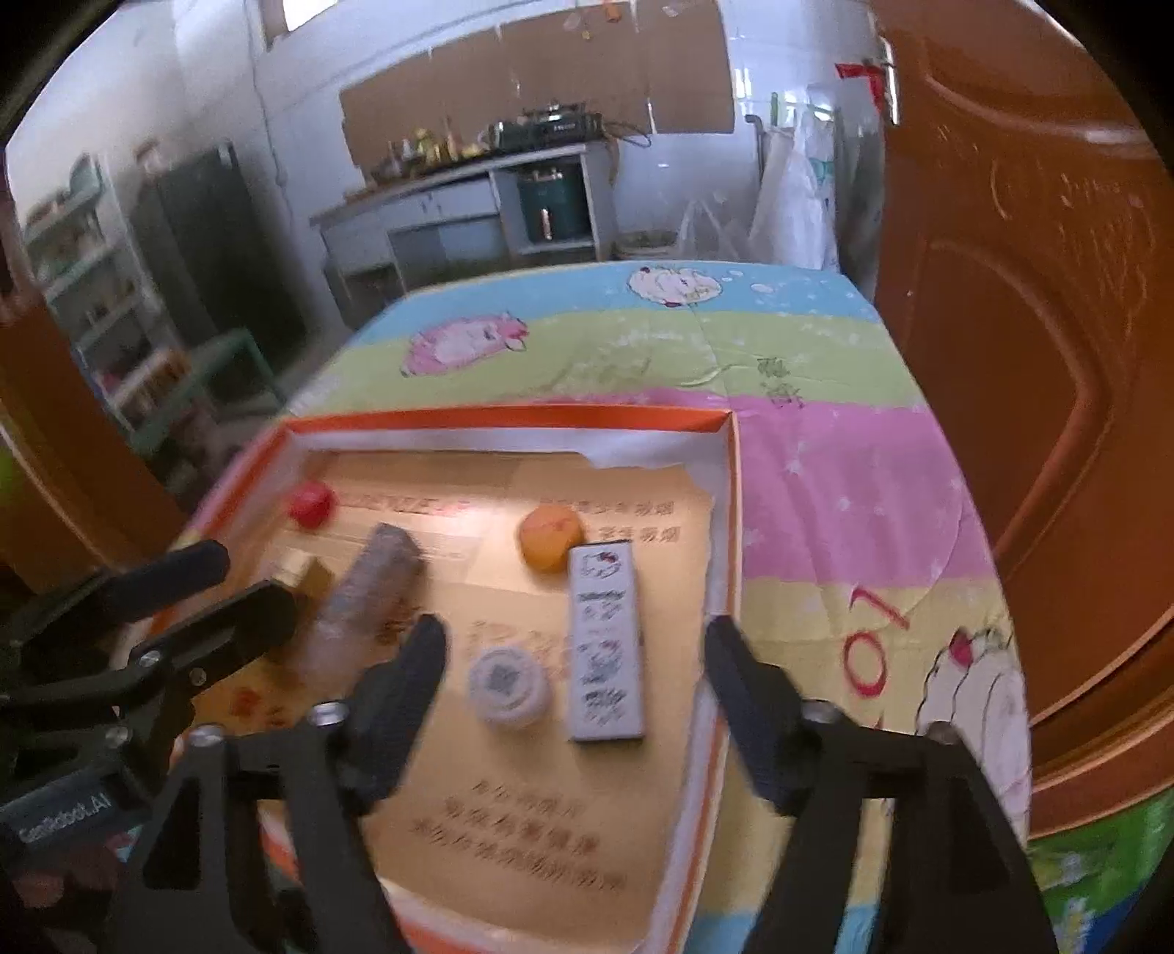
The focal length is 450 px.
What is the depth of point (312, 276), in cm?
212.5
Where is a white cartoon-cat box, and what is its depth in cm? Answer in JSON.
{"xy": [606, 643], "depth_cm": 15.1}
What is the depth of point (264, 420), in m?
1.605
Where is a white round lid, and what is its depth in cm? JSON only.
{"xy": [508, 687], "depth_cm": 14.4}
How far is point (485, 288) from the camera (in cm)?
46.4
